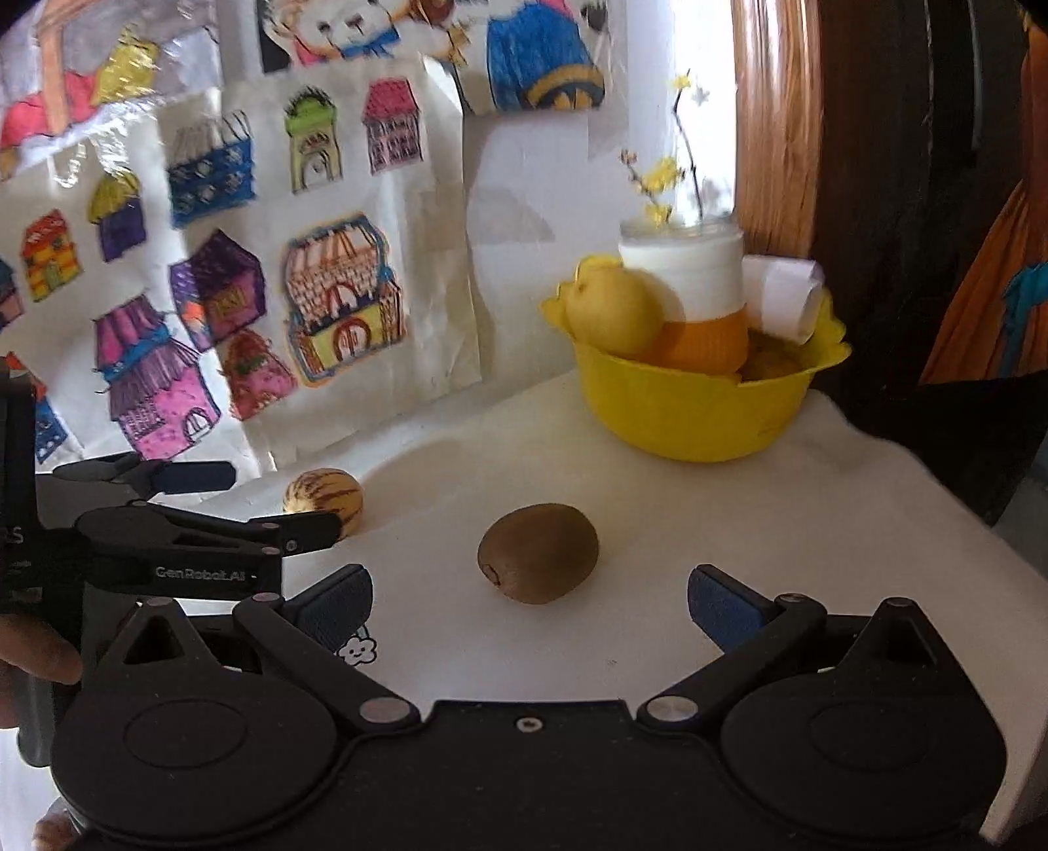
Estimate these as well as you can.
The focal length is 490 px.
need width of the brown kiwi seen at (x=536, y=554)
Approximately 6.0 cm.
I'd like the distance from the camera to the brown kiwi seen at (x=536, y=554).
Approximately 24.3 cm.
